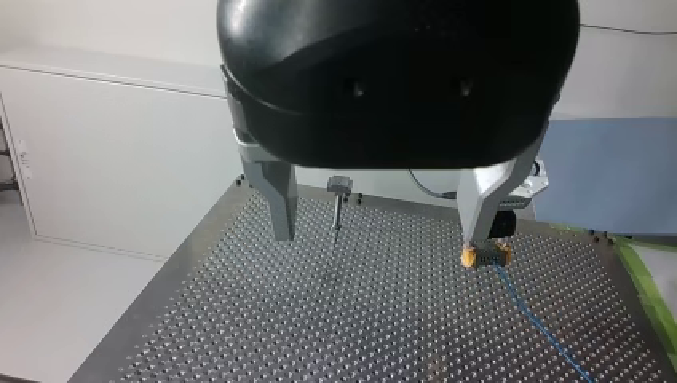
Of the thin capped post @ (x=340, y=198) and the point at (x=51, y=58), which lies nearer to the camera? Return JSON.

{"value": "thin capped post @ (x=340, y=198)"}

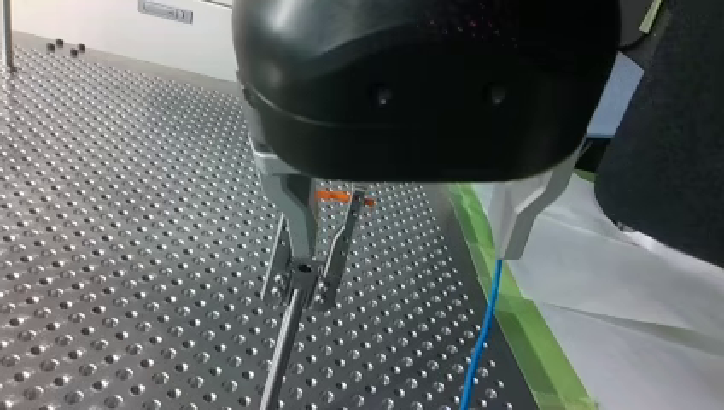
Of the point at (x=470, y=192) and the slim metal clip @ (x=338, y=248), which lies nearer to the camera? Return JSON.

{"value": "slim metal clip @ (x=338, y=248)"}

